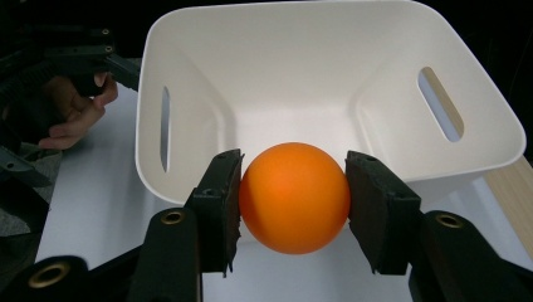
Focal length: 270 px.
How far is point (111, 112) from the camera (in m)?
0.36
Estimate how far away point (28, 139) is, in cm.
25.0
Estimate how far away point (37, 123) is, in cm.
24.1
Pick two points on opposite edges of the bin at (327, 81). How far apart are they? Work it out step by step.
Real size ≈ 26.3 cm
Edges: (137, 110), (487, 77)
Size in pixels = √((487 − 137)² + (110 − 77)²) = 352 px
